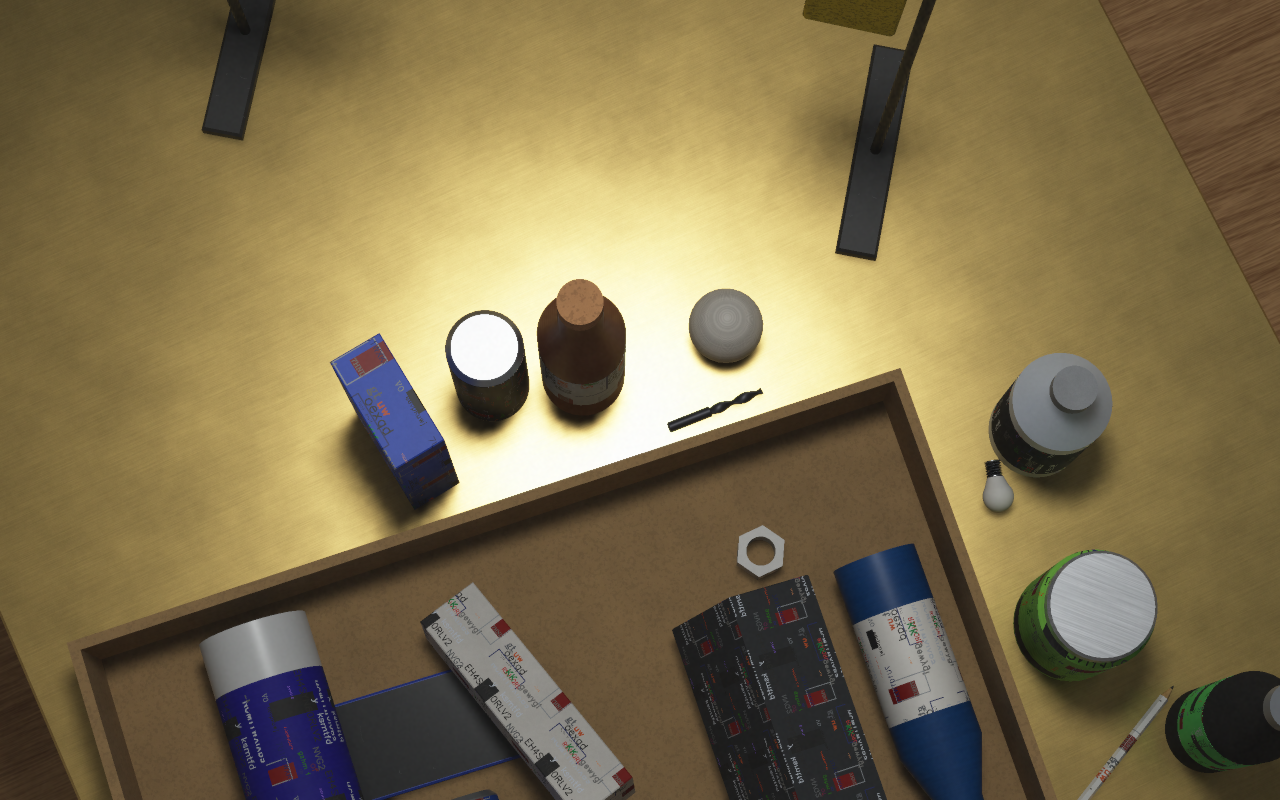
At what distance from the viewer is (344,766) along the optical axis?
1.726m

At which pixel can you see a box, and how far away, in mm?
(396, 420), 1652 mm

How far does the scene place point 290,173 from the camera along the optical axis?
1866mm

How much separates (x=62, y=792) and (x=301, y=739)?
0.825 m

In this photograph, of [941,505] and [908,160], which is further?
[908,160]

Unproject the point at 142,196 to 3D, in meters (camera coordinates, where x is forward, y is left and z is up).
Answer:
(1.861, 0.363, 0.149)

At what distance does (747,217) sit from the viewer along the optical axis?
73.39 inches

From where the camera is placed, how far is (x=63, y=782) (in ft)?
8.052

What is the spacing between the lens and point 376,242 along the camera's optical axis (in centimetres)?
185.7

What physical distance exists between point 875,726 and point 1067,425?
260 mm

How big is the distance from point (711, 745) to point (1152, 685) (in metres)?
0.318

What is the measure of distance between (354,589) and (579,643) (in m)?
0.164

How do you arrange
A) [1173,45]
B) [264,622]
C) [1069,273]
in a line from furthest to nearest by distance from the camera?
[1173,45], [1069,273], [264,622]

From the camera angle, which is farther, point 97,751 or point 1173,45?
point 1173,45

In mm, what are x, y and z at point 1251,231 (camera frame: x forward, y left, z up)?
(2574, -618, 170)

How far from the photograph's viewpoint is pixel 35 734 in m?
2.463

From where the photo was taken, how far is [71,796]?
2.452 m

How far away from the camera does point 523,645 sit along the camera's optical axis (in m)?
1.748
